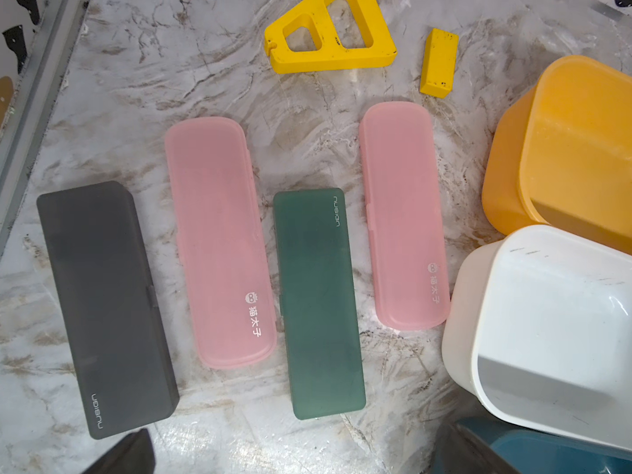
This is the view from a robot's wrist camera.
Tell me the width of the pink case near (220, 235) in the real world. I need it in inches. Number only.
3.0

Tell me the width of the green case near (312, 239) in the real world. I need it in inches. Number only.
2.8

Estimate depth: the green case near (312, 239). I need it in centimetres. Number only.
28.0

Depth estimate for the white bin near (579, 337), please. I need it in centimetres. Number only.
33.6

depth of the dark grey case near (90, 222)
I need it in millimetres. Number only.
251

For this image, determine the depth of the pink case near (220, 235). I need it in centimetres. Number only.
27.5

